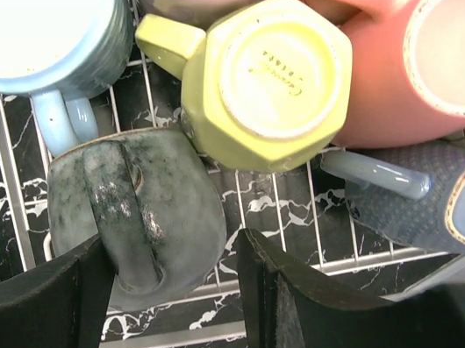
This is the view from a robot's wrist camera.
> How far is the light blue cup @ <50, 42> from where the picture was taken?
Approximately 15.4 cm.
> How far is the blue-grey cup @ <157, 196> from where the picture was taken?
Approximately 15.4 cm.
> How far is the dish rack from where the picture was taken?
Approximately 26.1 cm.
